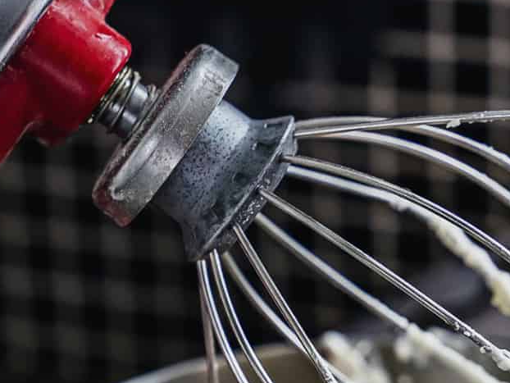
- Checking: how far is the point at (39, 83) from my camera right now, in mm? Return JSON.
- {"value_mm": 550}
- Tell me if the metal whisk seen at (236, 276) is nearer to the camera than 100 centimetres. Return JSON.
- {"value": true}
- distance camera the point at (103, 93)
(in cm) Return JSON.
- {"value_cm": 55.4}
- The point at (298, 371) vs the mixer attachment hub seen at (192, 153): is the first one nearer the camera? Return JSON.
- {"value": false}
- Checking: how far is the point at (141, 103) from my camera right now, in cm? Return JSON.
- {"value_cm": 55.8}
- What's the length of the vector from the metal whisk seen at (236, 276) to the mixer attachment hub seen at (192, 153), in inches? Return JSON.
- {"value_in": 2.8}
